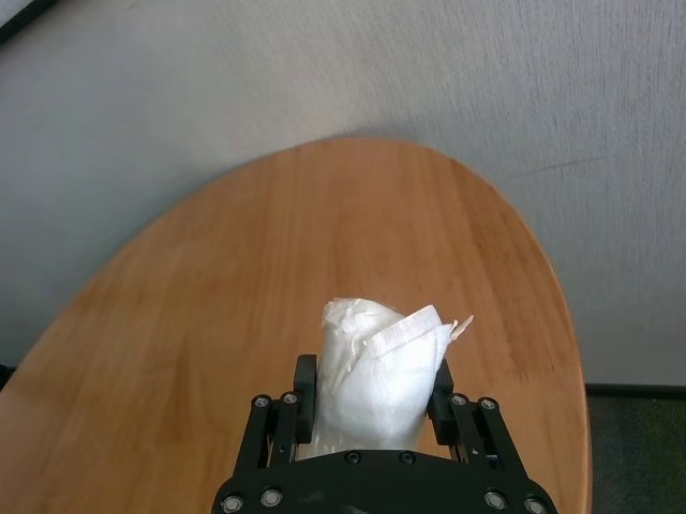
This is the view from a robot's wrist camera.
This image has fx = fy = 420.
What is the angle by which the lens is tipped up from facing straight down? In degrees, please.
49°.

